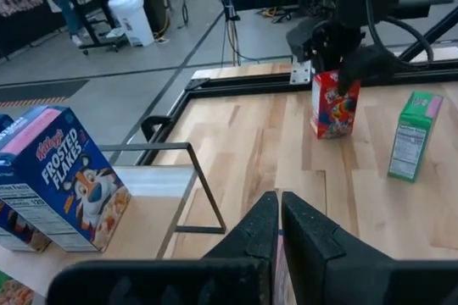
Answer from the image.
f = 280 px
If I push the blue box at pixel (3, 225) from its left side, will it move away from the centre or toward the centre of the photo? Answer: toward the centre
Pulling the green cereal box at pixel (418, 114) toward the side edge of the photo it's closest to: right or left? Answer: right
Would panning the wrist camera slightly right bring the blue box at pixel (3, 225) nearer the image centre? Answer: no
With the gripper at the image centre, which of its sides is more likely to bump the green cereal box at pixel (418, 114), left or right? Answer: right
